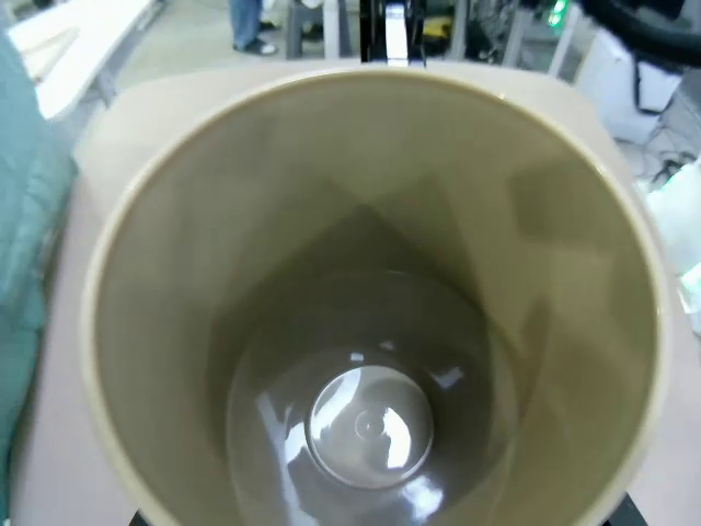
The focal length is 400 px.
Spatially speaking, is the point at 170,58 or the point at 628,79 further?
the point at 170,58

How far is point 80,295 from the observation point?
0.268 m

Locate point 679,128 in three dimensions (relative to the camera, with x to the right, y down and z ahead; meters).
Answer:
(2.274, -0.977, 1.953)

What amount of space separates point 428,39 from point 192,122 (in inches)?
69.85

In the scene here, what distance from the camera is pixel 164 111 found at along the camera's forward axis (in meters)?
0.374

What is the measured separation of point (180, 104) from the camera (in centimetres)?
37.9

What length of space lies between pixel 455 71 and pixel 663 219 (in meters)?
0.368

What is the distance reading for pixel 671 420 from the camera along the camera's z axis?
0.753 feet

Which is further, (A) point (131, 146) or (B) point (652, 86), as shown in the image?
(B) point (652, 86)

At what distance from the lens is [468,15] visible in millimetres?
1508

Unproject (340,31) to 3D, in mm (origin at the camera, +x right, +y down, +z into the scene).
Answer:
(-51, -1076, 1578)

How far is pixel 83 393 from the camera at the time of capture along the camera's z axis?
0.762ft

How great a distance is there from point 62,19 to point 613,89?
7.040 feet

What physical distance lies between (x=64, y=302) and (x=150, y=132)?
19.4 cm

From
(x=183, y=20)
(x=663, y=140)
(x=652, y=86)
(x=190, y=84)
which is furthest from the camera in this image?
(x=183, y=20)

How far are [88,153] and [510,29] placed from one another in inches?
73.91

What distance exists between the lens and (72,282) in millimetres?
273

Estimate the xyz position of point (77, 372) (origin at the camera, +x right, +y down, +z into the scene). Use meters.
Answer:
(-0.203, 0.075, 0.239)

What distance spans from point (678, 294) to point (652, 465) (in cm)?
16.4

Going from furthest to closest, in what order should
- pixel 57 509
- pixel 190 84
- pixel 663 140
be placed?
pixel 663 140 → pixel 190 84 → pixel 57 509

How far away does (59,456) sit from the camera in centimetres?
20.8

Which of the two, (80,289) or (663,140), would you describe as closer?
(80,289)

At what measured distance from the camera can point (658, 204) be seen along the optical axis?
1.538 ft
